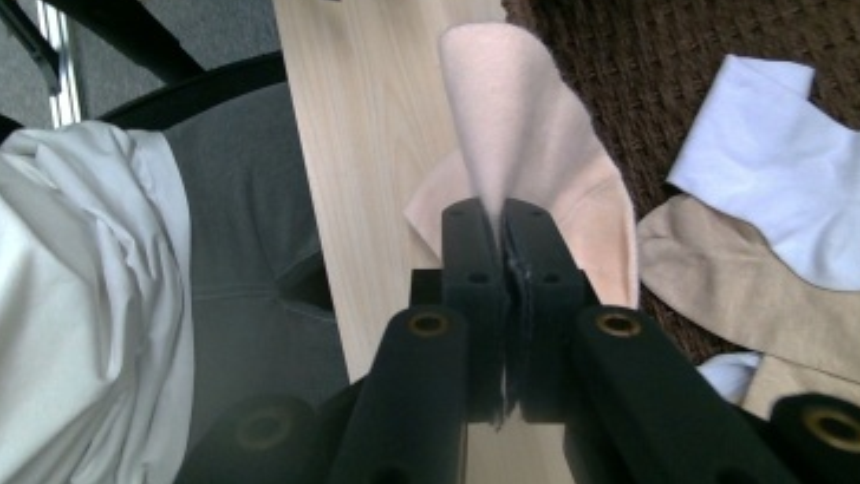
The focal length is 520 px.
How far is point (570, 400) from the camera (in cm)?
7.7
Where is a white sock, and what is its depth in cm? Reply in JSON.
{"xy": [837, 190], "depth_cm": 26.8}
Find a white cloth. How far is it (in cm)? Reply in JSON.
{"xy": [69, 324], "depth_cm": 34.1}
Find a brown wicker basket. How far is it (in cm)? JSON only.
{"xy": [643, 1], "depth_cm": 31.7}
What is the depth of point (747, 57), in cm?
28.9
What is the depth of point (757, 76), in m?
0.283
